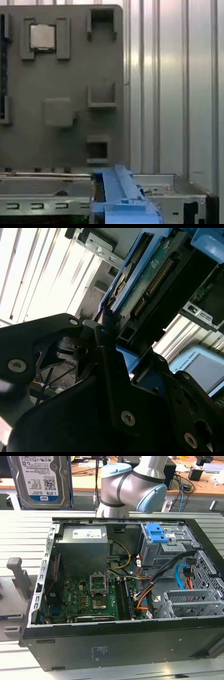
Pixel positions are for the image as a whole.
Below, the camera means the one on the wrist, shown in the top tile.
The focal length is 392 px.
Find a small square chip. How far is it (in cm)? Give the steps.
Pixel: (44, 37)
Edge pixels: (29, 37), (55, 37)
Apparent span = 55 - 29 = 26 px
True span ≈ 3.3 cm
Depth = focal length · true span / apparent span = 392 · 3.3 / 26 = 49.8 cm
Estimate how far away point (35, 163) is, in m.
0.51
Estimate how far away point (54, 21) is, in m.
0.52
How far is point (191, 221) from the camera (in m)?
0.36
